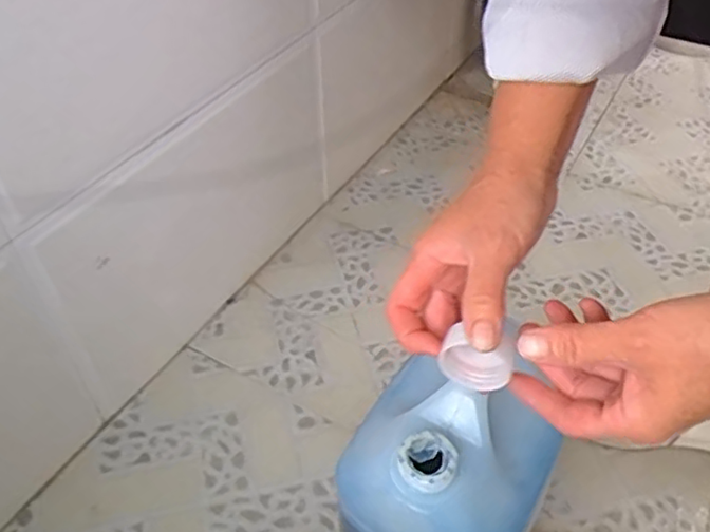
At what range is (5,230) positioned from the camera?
20.57 inches

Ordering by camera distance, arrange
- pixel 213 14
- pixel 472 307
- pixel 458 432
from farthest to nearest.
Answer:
pixel 213 14, pixel 458 432, pixel 472 307

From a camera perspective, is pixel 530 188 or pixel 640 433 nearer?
pixel 640 433

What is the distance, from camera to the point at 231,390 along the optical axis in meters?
0.759

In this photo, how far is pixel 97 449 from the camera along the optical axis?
0.705 metres

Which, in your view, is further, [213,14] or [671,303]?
[213,14]

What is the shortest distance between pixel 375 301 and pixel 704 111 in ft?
2.716

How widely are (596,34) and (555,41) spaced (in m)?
0.021

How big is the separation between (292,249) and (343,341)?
19.4cm

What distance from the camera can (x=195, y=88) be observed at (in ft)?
2.161

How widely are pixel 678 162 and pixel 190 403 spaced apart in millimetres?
908

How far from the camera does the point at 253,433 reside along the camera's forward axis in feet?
2.352

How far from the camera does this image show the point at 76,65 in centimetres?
53.6

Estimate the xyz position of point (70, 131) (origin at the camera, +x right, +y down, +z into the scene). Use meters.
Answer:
(-0.242, -0.114, 0.552)

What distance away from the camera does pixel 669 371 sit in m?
0.295

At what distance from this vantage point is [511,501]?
435mm

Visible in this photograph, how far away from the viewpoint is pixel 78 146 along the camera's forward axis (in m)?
0.563

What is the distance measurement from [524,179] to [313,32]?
0.534m

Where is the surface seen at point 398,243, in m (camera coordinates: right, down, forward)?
(0.064, -0.033, 0.943)

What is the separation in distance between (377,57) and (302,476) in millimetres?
659

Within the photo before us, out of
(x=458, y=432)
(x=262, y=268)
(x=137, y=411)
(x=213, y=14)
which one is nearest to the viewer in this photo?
(x=458, y=432)

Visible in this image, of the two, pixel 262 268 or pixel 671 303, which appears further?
pixel 262 268

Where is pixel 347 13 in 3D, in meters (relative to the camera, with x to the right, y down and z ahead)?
(-0.011, -0.344, 0.878)
